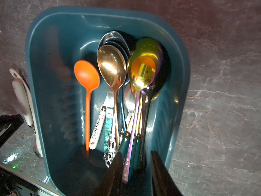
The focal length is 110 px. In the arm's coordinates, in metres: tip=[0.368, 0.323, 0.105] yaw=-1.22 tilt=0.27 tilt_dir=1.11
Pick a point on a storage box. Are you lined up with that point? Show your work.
Storage box: pixel (37, 50)
Spot straight below the gripper: (145, 122)
Error right in the picture: about -0.112 m
Error up in the picture: about 0.086 m
Picture right, in the arm's axes = (cos(yaw), sin(yaw)) = (cos(-1.22), sin(-1.22)) = (0.344, -0.939)
Picture up, in the arm's axes = (-sin(yaw), cos(yaw)) = (0.939, 0.344)
Move = error right * picture right + error up * picture up = -0.112 * (0.344, -0.939) + 0.086 * (0.939, 0.344) = (0.042, 0.135) m
Target = tip + move = (0.368, 0.323) + (0.042, 0.135) = (0.410, 0.458) m
Length of the move = sqrt(0.042^2 + 0.135^2) = 0.141 m
Lined up (within 0.02 m)? 0.141 >= 0.02, so no
